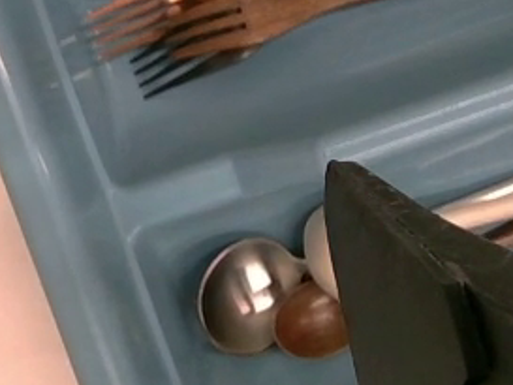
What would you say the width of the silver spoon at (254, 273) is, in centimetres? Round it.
4 centimetres
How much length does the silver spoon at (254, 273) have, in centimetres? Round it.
5 centimetres
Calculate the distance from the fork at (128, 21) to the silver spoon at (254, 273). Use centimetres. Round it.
12 centimetres
